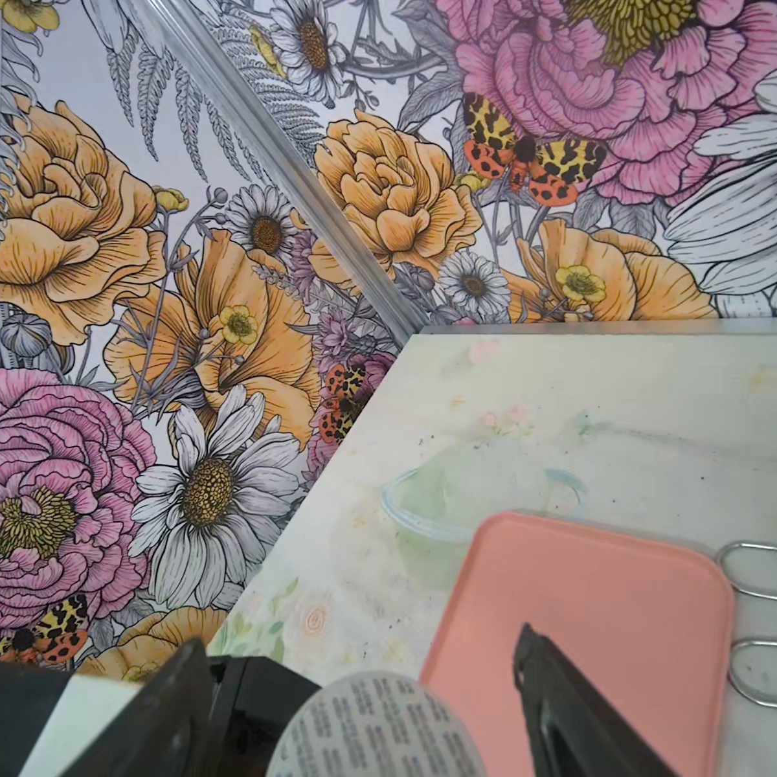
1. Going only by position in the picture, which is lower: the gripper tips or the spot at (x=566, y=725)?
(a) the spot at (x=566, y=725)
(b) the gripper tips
a
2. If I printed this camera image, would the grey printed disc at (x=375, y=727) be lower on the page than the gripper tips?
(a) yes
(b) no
a
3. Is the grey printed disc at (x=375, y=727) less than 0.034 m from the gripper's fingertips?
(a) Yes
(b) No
a
